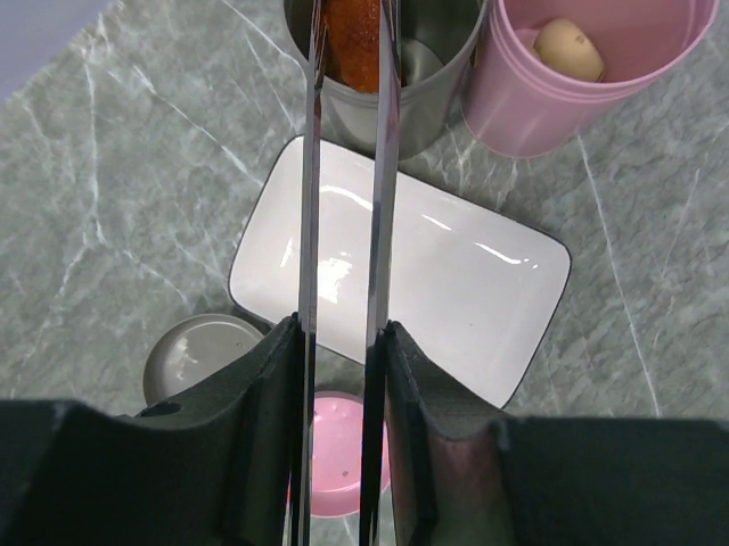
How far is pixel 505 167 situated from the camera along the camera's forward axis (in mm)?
376

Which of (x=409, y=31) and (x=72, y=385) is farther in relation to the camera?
(x=72, y=385)

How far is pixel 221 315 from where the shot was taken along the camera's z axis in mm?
376

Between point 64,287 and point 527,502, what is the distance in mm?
479

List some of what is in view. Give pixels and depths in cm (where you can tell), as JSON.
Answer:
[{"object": "round grey lid", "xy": [194, 358], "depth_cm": 39.0}, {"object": "lunch box", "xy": [439, 114]}, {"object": "smooth pink cup", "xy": [570, 108], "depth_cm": 25.0}, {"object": "shiny white rectangular tray", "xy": [456, 284], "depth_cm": 37.2}]

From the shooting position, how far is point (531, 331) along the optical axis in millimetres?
355

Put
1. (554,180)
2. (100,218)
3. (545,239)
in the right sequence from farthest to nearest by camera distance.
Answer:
(100,218), (554,180), (545,239)

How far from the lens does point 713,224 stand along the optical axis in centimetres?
36.4

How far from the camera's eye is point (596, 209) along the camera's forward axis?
0.371 meters

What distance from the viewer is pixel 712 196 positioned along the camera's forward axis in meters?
0.363

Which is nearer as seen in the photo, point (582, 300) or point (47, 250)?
point (582, 300)

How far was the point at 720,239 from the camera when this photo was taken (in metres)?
0.364

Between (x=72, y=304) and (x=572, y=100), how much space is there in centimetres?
43.8

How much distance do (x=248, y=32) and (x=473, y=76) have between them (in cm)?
20.9

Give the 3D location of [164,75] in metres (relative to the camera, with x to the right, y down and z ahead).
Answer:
(-0.178, -0.180, 0.396)

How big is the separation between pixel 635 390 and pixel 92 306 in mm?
488

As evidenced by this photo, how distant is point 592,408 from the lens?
1.241ft

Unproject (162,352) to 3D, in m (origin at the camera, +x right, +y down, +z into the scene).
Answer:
(-0.172, 0.065, 0.381)
